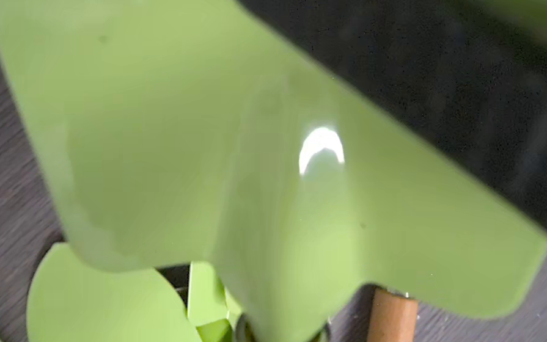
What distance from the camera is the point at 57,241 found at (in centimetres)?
18.0

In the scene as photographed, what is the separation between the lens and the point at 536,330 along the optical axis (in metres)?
0.270

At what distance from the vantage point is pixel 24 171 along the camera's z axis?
0.561 feet

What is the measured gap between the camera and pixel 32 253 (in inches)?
6.99

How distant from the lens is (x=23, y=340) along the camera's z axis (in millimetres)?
183

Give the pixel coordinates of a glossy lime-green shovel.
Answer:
(181, 86)
